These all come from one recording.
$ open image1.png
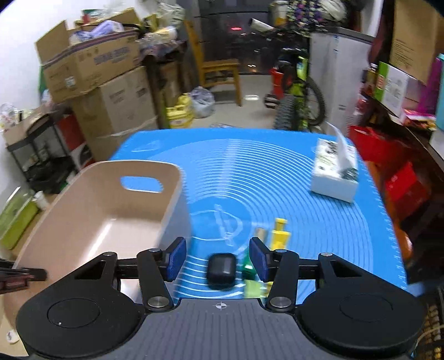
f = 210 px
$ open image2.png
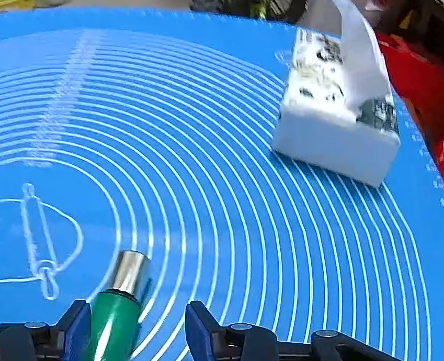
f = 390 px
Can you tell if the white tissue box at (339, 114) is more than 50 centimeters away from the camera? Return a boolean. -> False
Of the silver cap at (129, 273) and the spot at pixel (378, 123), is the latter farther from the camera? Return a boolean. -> True
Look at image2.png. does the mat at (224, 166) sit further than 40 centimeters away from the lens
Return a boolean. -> False
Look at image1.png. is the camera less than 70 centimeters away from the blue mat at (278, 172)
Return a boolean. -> True
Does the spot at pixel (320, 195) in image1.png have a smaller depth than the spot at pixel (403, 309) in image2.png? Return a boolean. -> False
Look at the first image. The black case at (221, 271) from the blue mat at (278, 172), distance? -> 25.1 centimeters
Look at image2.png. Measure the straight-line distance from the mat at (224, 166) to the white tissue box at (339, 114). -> 8.9 centimeters
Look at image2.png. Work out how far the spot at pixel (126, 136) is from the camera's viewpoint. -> 28.4 centimeters
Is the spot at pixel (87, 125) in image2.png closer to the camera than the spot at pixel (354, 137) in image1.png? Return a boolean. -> True
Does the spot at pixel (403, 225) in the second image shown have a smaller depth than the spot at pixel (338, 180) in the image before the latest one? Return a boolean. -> True
